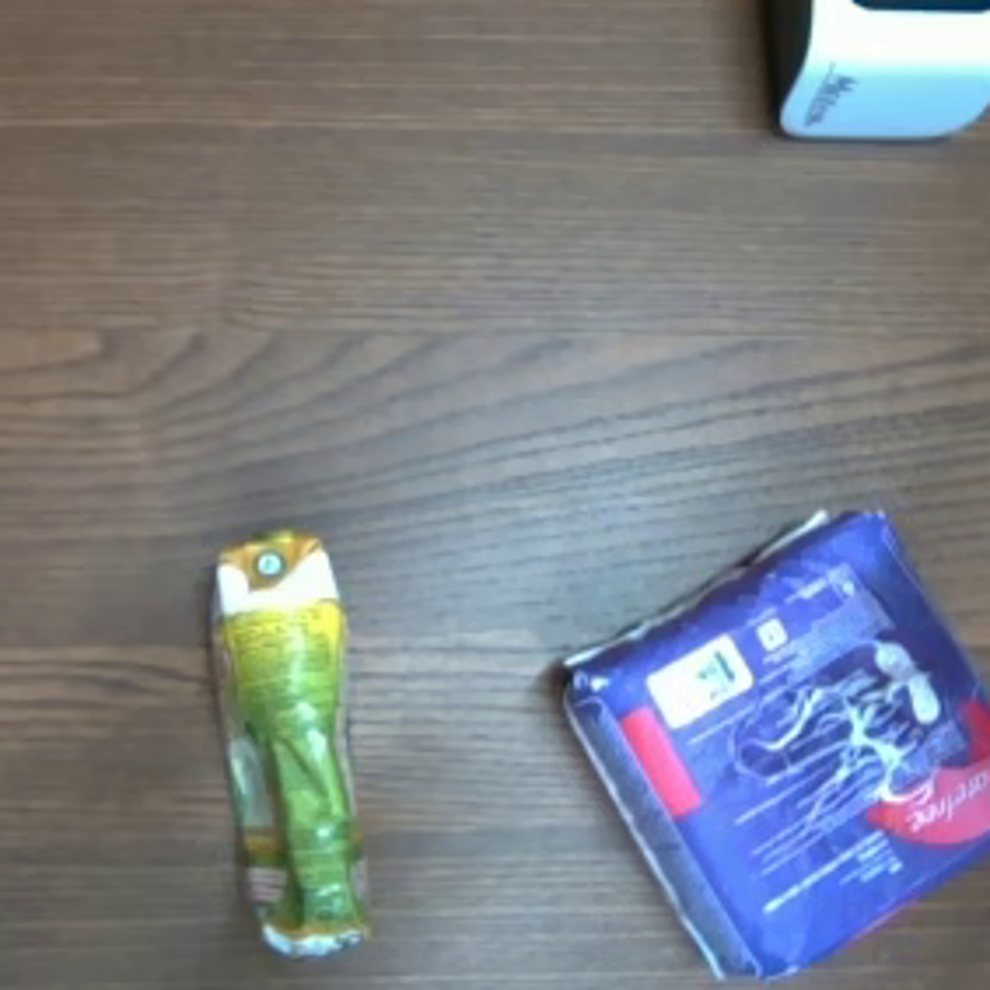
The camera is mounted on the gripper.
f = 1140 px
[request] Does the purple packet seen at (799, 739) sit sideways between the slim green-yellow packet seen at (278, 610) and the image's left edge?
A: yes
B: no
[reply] B
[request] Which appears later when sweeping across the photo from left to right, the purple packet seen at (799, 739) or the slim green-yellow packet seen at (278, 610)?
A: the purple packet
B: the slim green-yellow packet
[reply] A
